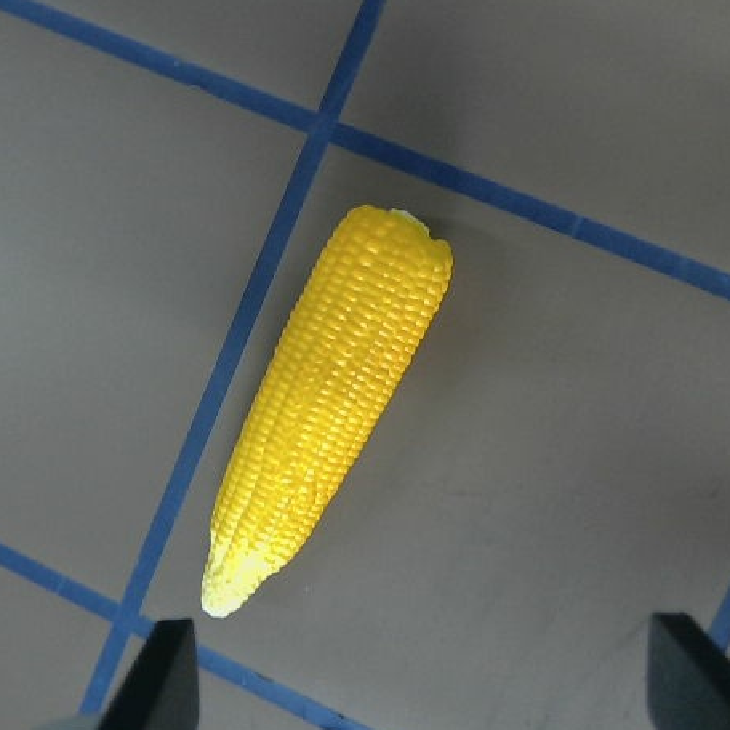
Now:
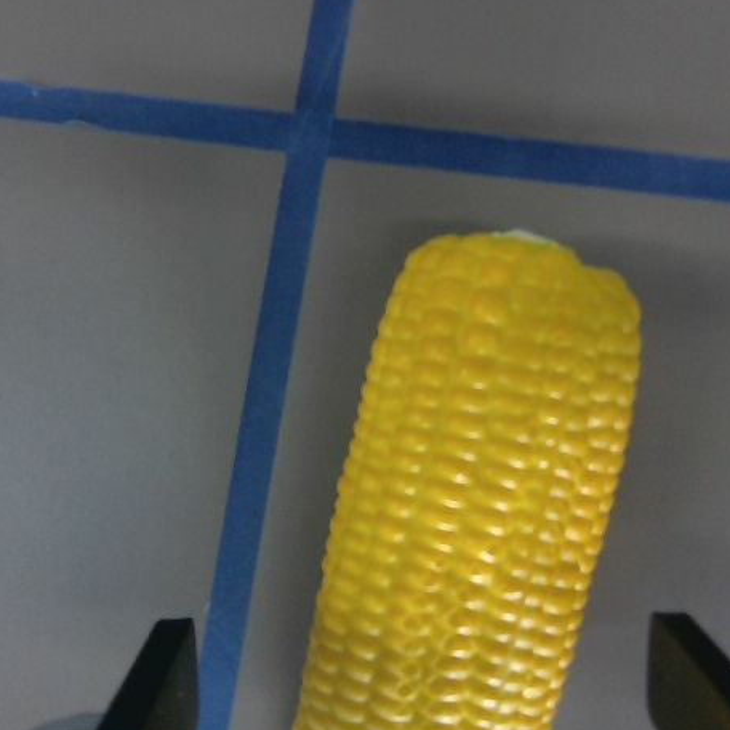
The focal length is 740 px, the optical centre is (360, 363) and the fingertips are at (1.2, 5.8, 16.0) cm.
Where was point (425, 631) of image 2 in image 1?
[311, 380]
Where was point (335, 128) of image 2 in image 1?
[336, 127]
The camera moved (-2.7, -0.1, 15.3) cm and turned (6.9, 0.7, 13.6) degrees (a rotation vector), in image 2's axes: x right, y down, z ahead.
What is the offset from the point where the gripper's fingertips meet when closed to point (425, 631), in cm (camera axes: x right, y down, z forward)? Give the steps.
In image 1: (311, 380)
Lens distortion: small
With the camera's turn undone = (311, 380) rotated by (-6.9, -0.7, -13.6) degrees = (317, 481)
Parallax in y = 481 − 631 = -150 px
Pixels from centre = 481 − 363 = 118 px
Depth = (focal length × move down − pixels from centre × move ahead) / parallax = (740 × (-0.1) − 118 × 15.3) / (-150) = (-74 − 1805.4) / (-150) = -1879.4 / (-150) = 12.5 cm
Right of the camera = (x − centre x) × depth / focal length = (425 − 360) × 12.5 / 740 = 1.1 cm
Down from the camera = (y − centre y) × depth / focal length = (631 − 363) × 12.5 / 740 = 4.5 cm
Offset = (right, down, depth) − fingertips = (1.1, 4.5, 12.5) − (1.2, 5.8, 16.0) = (-0.1, -1.3, -3.5) cm
Is that point where the fingertips would close? maybe
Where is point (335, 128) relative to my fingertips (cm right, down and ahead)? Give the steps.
In image 1: (336, 127)
Lens distortion: small
With the camera's turn undone = (336, 127) rotated by (-6.9, -0.7, -13.6) degrees = (285, 234)
Parallax in y = 234 − 128 = 106 px
Pixels from centre = 234 − 363 = -129 px
Depth = (focal length × move down − pixels from centre × move ahead) / parallax = (740 × (-0.1) − (-129) × 15.3) / 106 = (-74 − (-1973.7)) / 106 = 1899.7 / 106 = 17.9 cm
Right of the camera = (x − centre x) × depth / focal length = (335 − 360) × 17.9 / 740 = -0.6 cm
Down from the camera = (y − centre y) × depth / focal length = (128 − 363) × 17.9 / 740 = -5.7 cm
Offset = (right, down, depth) − fingertips = (-0.6, -5.7, 17.9) − (1.2, 5.8, 16.0) = (-1.8, -11.5, 1.9) cm
Is that point where the fingertips would close? no
